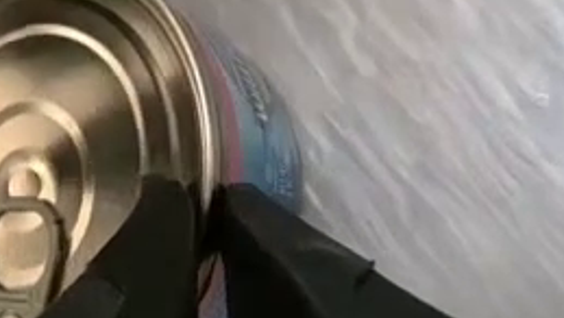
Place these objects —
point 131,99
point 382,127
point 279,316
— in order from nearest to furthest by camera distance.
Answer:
point 279,316 → point 131,99 → point 382,127

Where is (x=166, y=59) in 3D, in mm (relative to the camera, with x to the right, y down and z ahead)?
(-19, -17, 117)

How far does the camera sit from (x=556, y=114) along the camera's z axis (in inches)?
5.12

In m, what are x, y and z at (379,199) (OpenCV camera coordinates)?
(0.017, 0.007, 0.140)

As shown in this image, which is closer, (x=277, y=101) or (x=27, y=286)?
(x=27, y=286)

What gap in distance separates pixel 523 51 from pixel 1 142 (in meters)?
0.096

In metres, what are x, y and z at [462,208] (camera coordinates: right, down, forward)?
(0.031, 0.008, 0.134)

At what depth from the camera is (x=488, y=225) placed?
0.133 m

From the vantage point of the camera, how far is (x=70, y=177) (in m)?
0.123

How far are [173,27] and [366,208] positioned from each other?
5.1 centimetres

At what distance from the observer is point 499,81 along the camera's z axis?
134 mm

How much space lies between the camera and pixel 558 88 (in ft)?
0.427

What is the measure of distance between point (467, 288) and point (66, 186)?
2.82 inches

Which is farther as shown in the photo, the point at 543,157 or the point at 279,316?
the point at 543,157

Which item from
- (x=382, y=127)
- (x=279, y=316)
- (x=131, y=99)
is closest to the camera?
(x=279, y=316)

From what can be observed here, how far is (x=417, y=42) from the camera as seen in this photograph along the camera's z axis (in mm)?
140

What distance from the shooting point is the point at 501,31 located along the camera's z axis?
0.440 feet

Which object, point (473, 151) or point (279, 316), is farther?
point (473, 151)

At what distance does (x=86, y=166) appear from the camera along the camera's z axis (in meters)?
0.122

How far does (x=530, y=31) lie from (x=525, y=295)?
0.045m

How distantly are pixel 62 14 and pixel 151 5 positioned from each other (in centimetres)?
2.1

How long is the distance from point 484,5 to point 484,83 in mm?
14

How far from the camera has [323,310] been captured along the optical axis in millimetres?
72
